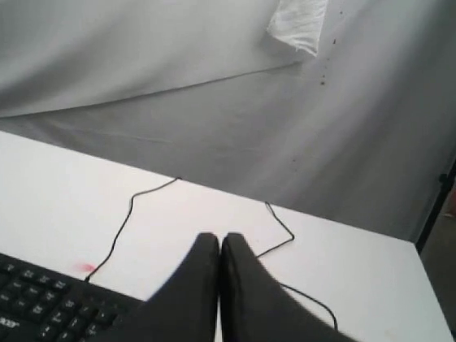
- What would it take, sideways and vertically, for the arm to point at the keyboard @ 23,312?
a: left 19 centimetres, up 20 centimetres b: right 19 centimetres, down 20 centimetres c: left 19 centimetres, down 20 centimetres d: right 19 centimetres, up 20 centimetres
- c
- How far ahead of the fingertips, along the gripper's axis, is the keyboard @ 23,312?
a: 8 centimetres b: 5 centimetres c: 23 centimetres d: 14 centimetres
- c
